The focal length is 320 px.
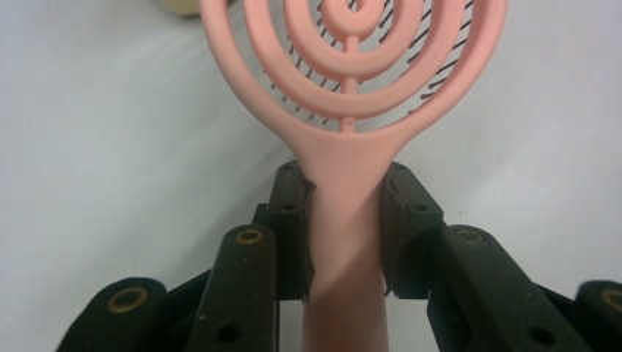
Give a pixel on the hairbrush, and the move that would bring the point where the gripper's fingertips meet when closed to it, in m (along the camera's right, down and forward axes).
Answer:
(345, 140), offset (-0.002, -0.016, -0.040)

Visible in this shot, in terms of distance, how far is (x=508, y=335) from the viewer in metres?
0.05

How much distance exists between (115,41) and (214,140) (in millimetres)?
86

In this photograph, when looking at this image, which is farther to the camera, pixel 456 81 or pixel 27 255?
pixel 27 255

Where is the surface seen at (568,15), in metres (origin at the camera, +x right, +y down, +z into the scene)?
(0.130, -0.082, 0.160)

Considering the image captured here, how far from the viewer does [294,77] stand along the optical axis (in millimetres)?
67

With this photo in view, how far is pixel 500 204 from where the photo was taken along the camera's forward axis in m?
0.14

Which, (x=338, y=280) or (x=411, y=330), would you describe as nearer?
(x=338, y=280)

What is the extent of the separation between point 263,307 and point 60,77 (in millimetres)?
193

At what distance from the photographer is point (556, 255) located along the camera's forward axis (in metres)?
0.14

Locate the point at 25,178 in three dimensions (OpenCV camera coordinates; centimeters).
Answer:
(-14.5, 0.1, 16.0)

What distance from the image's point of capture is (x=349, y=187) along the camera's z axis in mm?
76

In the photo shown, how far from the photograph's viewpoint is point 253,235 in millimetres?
69

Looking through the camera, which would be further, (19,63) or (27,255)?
(19,63)

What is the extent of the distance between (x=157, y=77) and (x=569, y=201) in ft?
0.68

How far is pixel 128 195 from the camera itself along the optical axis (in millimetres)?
154

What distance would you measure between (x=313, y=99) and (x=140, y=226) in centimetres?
12.2

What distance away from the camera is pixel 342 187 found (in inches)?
3.00
